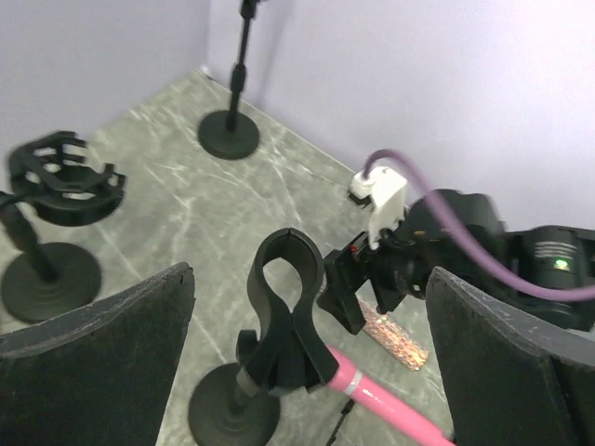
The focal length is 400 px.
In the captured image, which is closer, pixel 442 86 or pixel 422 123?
pixel 442 86

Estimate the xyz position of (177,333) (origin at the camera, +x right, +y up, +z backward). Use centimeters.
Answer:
(-3.9, -3.6, -13.4)

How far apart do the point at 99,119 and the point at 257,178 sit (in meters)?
0.27

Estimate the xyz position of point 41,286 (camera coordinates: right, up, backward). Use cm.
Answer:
(-31.0, -7.7, -50.6)

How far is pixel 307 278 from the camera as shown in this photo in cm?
26.2

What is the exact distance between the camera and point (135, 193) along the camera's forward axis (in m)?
0.62

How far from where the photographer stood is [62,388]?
0.08 metres

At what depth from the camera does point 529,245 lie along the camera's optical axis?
1.045 ft

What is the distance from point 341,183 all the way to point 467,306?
0.64m

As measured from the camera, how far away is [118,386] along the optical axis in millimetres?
98

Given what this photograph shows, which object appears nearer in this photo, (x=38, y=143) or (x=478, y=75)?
(x=38, y=143)

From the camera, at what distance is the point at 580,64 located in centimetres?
48.3

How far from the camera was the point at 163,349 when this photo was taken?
4.84 inches

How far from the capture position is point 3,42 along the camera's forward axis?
0.47m

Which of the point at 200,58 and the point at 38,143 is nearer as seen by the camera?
the point at 38,143

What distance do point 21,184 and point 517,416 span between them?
450 mm

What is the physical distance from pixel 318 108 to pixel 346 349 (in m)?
0.44

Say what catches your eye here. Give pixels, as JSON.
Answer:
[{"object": "empty clip stand", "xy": [286, 297]}, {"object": "shock-mount stand", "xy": [59, 181]}]
